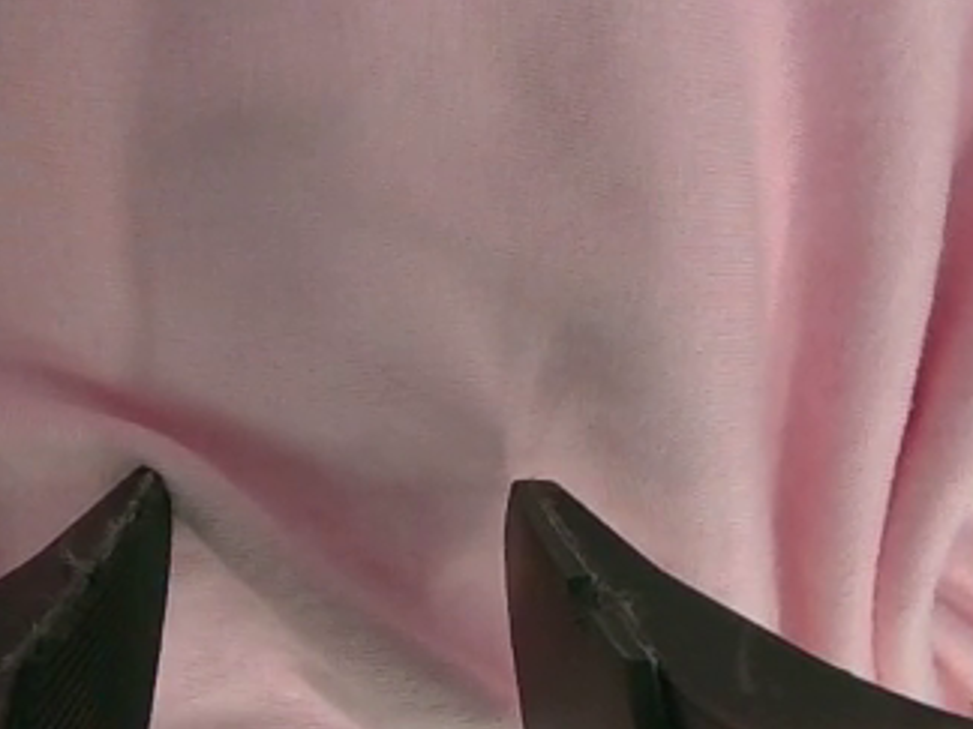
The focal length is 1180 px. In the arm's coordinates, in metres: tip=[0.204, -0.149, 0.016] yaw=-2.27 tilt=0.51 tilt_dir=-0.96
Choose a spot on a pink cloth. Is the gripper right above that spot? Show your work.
Pink cloth: at (725, 85)
Going straight down, the gripper lands at: (340, 487)
Error right in the picture ≈ 0.046 m
Error up in the picture ≈ 0.051 m
Picture right, in the arm's axes = (cos(yaw), sin(yaw)) = (cos(-2.27), sin(-2.27)) = (-0.644, -0.765)
Picture up, in the arm's axes = (-sin(yaw), cos(yaw)) = (0.765, -0.644)
Move = error right · picture right + error up · picture up = 0.046 · (-0.644, -0.765) + 0.051 · (0.765, -0.644) = (0.009, -0.068) m
Goal = tip + move = (0.204, -0.149) + (0.009, -0.068) = (0.213, -0.217) m
Distance to move = √(0.009² + (-0.068)²) = 0.069 m
Lined up (within 0.02 m)? 0.069 ≥ 0.02, so no
